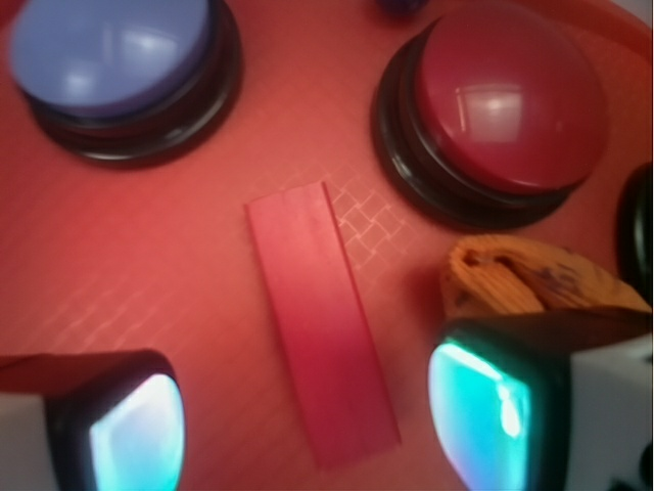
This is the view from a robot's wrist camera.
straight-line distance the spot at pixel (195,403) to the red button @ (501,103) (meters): 0.14
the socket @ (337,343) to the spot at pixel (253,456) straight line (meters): no socket visible
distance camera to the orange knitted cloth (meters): 0.09
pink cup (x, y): not visible
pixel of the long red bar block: (320,323)
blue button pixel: (113,62)
